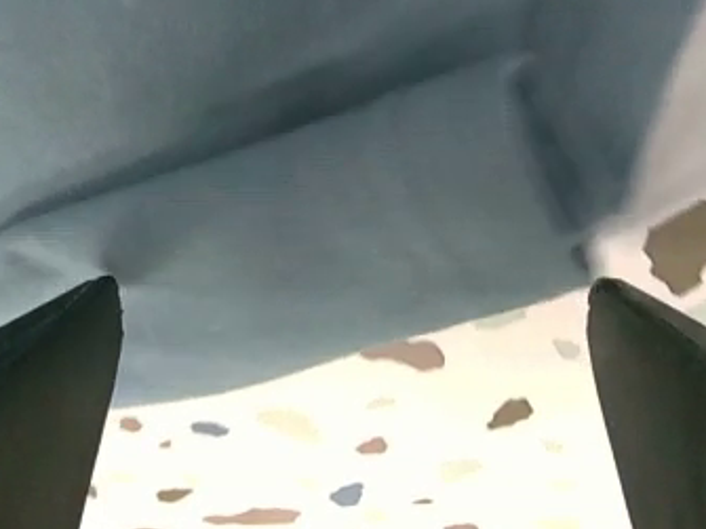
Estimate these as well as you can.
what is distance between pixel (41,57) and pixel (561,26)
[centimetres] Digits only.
8.0
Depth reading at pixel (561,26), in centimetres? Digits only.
12.0
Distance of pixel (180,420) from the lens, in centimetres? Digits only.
21.7
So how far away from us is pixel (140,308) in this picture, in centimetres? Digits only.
16.5
